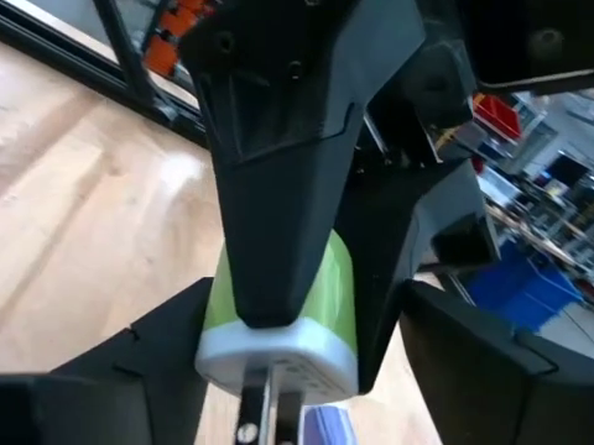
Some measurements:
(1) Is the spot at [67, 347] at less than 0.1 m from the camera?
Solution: no
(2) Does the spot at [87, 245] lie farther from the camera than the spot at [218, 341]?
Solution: yes
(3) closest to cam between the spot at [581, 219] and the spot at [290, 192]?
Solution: the spot at [290, 192]
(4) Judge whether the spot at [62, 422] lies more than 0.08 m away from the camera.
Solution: no
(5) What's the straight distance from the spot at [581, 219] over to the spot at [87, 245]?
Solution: 6.97 m
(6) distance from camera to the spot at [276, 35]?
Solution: 0.09 m
